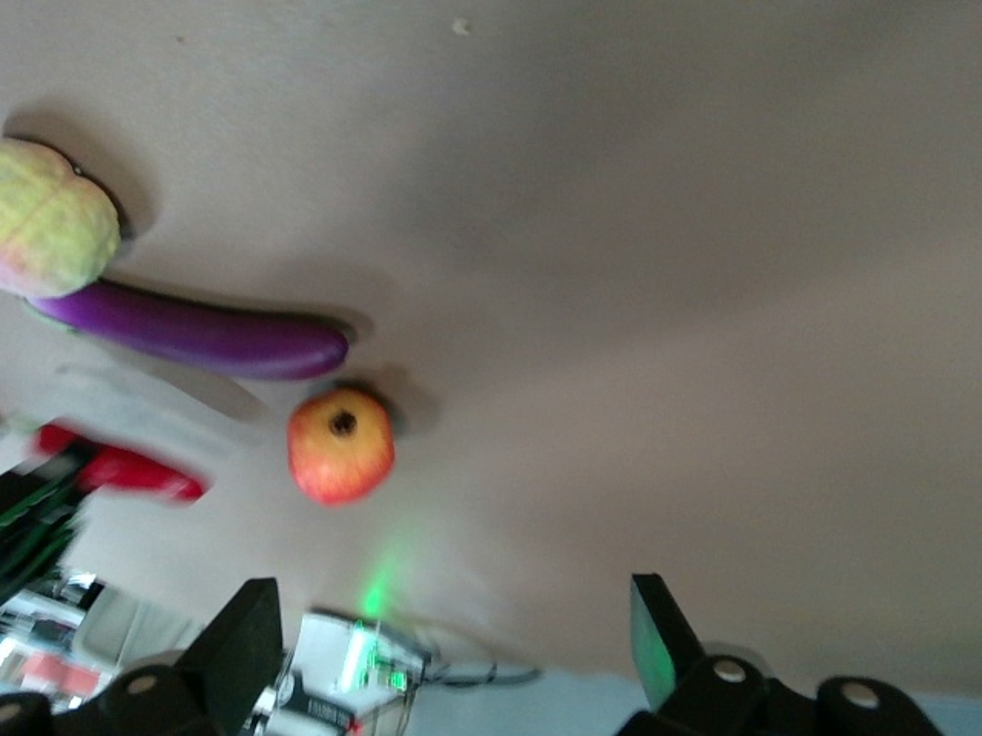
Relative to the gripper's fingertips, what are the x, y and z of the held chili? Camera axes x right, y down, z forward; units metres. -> (-0.301, 0.023, 0.333)
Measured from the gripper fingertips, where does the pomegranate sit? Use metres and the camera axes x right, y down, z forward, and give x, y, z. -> (-0.087, -0.012, 0.214)
